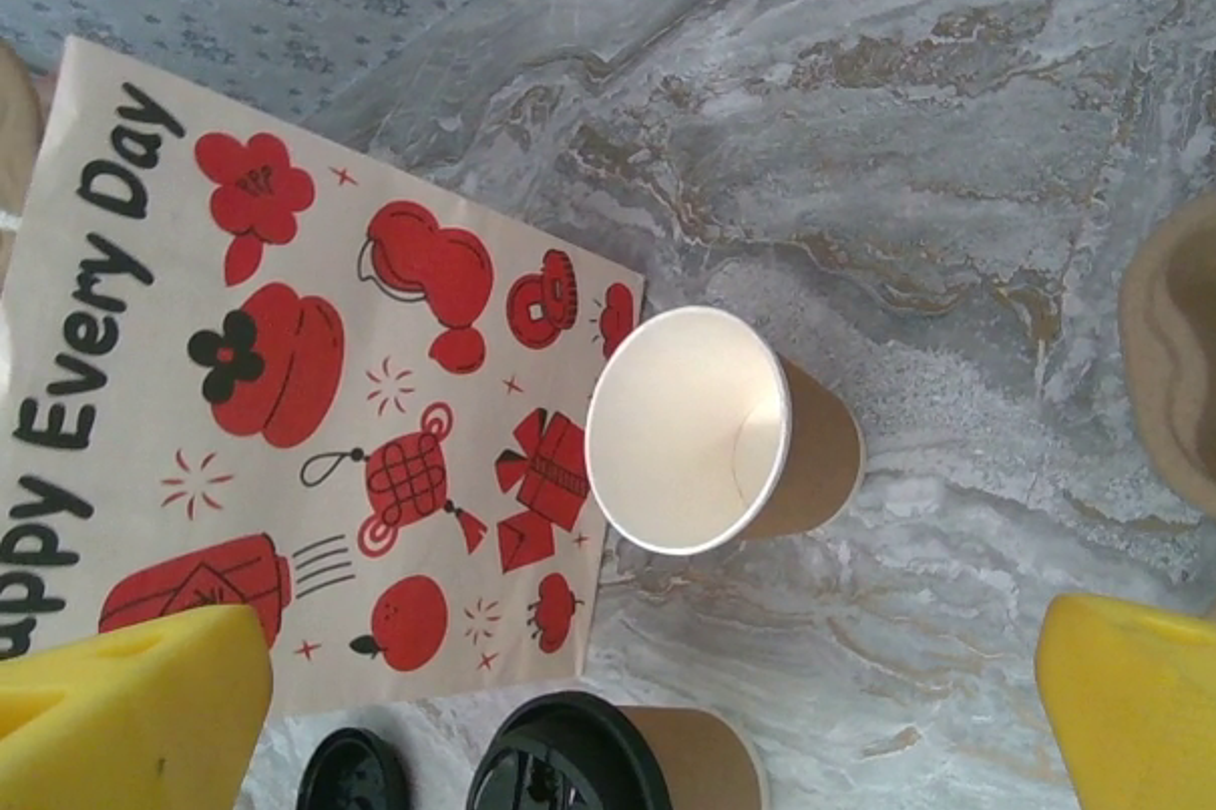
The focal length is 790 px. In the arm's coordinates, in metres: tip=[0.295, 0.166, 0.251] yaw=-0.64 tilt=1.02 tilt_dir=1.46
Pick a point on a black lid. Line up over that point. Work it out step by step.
Black lid: at (569, 764)
Going straight down, the gripper lands at: (1099, 643)
Error right in the picture: about -0.137 m
Error up in the picture: about -0.034 m
Picture right, in the arm's axes = (cos(yaw), sin(yaw)) = (cos(-0.64), sin(-0.64)) = (0.802, -0.597)
Picture up, in the arm's axes = (-sin(yaw), cos(yaw)) = (0.597, 0.802)
Move = error right * picture right + error up * picture up = -0.137 * (0.802, -0.597) + (-0.034) * (0.597, 0.802) = (-0.130, 0.055) m
Goal = tip + move = (0.295, 0.166) + (-0.130, 0.055) = (0.165, 0.221) m
Length of the move = sqrt((-0.130)^2 + 0.055^2) = 0.141 m
Lined up to begin with (within 0.02 m)? 0.141 >= 0.02, so no
